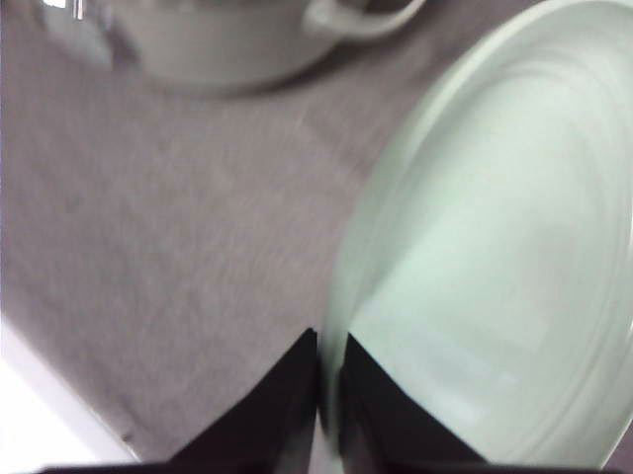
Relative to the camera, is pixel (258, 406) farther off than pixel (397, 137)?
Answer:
No.
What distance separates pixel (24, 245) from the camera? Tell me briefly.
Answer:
Pixel (24, 245) sits 0.301 metres from the camera.
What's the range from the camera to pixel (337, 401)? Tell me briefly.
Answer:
Pixel (337, 401) has a depth from the camera of 0.104 metres.
